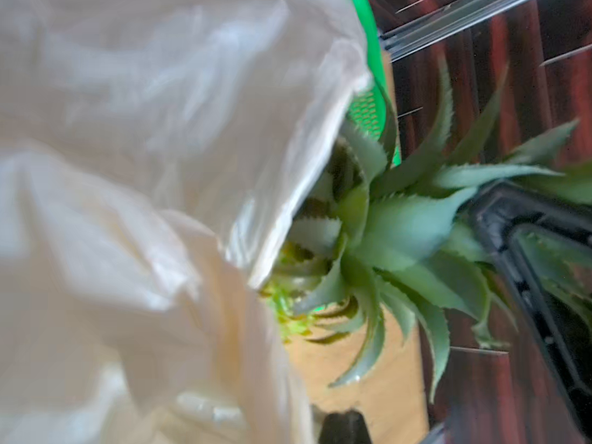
Between the spot at pixel column 425, row 411 and the spot at pixel column 496, row 245, how far is it, in cm? Digits only. -> 69.1
More than 50 centimetres between the camera and the spot at pixel column 384, row 33? (Y/N) -> Y
am i right that the spot at pixel column 425, row 428 is further from camera than the spot at pixel column 590, row 135
(Y/N) -> Y
For my depth test, please say which of the spot at pixel column 425, row 411 and the spot at pixel column 496, row 245 is the farther object. -> spot at pixel column 425, row 411
